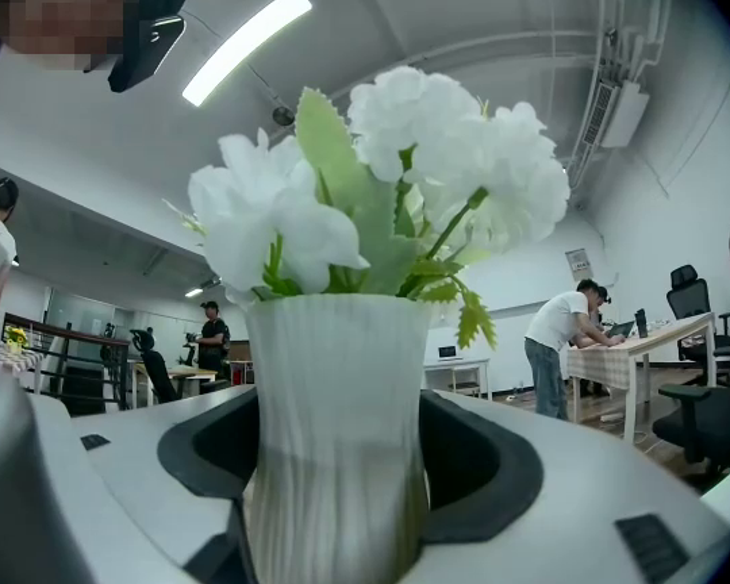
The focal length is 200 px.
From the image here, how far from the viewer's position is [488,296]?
3553 millimetres

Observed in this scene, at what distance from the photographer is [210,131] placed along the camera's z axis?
1810 mm

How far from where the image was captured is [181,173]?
1.853m

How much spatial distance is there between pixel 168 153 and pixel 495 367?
6004 millimetres

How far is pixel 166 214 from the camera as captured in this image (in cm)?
171.9

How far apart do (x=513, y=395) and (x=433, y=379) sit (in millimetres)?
1440

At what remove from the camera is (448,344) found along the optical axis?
12.231ft

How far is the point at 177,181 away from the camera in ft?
5.953

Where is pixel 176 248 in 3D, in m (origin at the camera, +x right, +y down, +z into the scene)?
(-2.314, -0.555, 1.889)

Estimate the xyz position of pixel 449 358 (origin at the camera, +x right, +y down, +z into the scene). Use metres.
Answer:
(1.421, 1.106, 3.253)

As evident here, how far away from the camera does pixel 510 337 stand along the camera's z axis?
3.275 m

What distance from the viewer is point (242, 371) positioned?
504.5 cm
